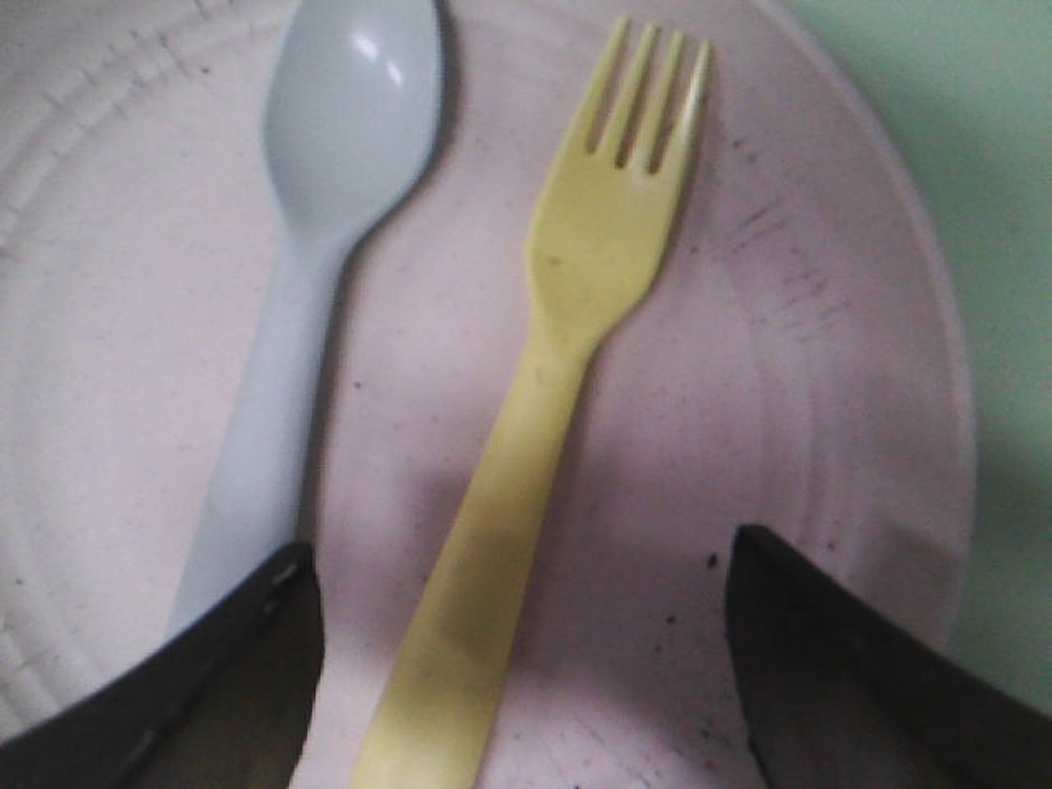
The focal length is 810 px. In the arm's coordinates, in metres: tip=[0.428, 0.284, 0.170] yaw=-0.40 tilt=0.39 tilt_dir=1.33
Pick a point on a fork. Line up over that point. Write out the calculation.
Fork: at (609, 206)
Spot straight below the gripper: (553, 542)
Offset right in the image ≈ 0.012 m
Offset up in the image ≈ 0.064 m
Image right, in the arm's axes = (cos(yaw), sin(yaw)) = (cos(-0.40), sin(-0.40)) = (0.921, -0.389)
Image up, in the arm's axes = (-sin(yaw), cos(yaw)) = (0.389, 0.921)
Move = offset right × image right + offset up × image up = 0.012 × (0.921, -0.389) + 0.064 × (0.389, 0.921) = (0.036, 0.054) m
Goal = tip + move = (0.428, 0.284) + (0.036, 0.054) = (0.464, 0.338) m
Length of the move = √(0.036² + 0.054²) = 0.065 m
Lined up before moving (within 0.02 m)? 0.065 ≥ 0.02, so no
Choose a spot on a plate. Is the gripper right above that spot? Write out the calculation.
Plate: at (783, 387)
Spot straight below the gripper: (553, 542)
Offset right in the image ≈ 0.045 m
Offset up in the image ≈ 0.029 m
Image right, in the arm's axes = (cos(yaw), sin(yaw)) = (cos(-0.40), sin(-0.40)) = (0.921, -0.389)
Image up, in the arm's axes = (-sin(yaw), cos(yaw)) = (0.389, 0.921)
Move = offset right × image right + offset up × image up = 0.045 × (0.921, -0.389) + 0.029 × (0.389, 0.921) = (0.053, 0.009) m
Goal = tip + move = (0.428, 0.284) + (0.053, 0.009) = (0.481, 0.293) m
Length of the move = √(0.053² + 0.009²) = 0.054 m
Lined up (within 0.02 m)? 0.054 ≥ 0.02, so no
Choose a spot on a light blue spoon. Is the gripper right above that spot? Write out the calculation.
Light blue spoon: at (355, 89)
Spot straight below the gripper: (553, 542)
Offset right in the image ≈ -0.034 m
Offset up in the image ≈ 0.086 m
Image right, in the arm's axes = (cos(yaw), sin(yaw)) = (cos(-0.40), sin(-0.40)) = (0.921, -0.389)
Image up, in the arm's axes = (-sin(yaw), cos(yaw)) = (0.389, 0.921)
Move = offset right × image right + offset up × image up = -0.034 × (0.921, -0.389) + 0.086 × (0.389, 0.921) = (0.002, 0.092) m
Goal = tip + move = (0.428, 0.284) + (0.002, 0.092) = (0.430, 0.376) m
Length of the move = √(0.002² + 0.092²) = 0.092 m
Lined up (within 0.02 m)? 0.092 ≥ 0.02, so no
